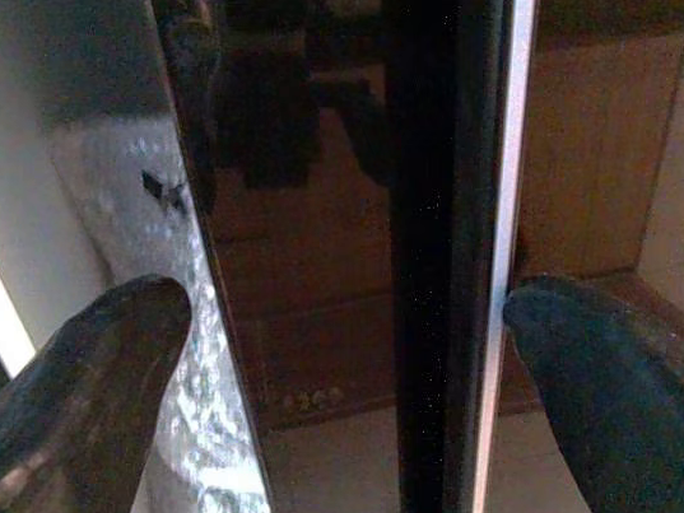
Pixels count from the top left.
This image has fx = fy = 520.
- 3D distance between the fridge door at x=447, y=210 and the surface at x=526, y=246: 2.0 cm
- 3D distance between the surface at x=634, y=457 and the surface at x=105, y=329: 7.4 cm
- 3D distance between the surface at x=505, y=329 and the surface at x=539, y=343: 1.4 cm
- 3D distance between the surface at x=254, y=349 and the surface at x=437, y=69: 7.3 cm
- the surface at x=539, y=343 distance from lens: 9.3 cm
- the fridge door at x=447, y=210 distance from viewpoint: 10.6 cm
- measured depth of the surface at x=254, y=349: 12.0 cm
